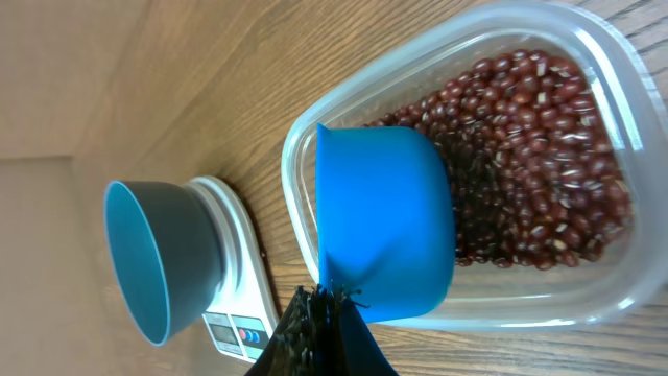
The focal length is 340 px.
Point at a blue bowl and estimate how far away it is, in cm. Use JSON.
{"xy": [161, 231], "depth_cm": 28.3}
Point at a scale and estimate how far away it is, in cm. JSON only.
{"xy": [240, 316], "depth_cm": 37.1}
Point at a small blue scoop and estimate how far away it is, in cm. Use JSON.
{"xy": [386, 217], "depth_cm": 11.8}
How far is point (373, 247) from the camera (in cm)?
11.5
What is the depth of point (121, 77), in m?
0.56
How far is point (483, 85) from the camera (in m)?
0.14
